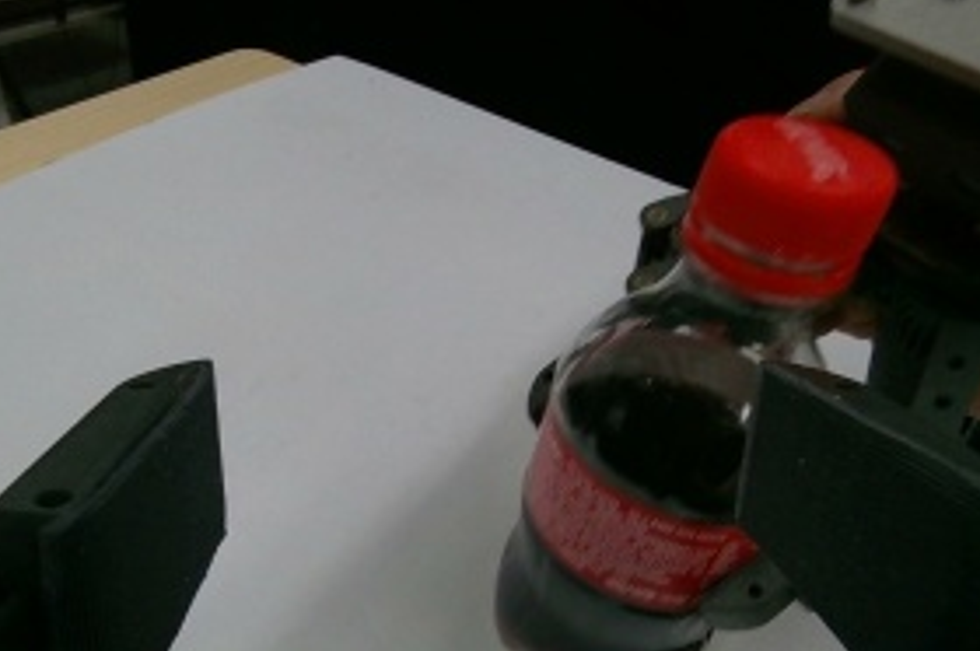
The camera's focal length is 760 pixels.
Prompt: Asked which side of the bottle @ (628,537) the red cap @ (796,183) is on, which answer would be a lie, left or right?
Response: left

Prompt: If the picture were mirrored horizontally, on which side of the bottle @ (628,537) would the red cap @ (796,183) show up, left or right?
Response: left

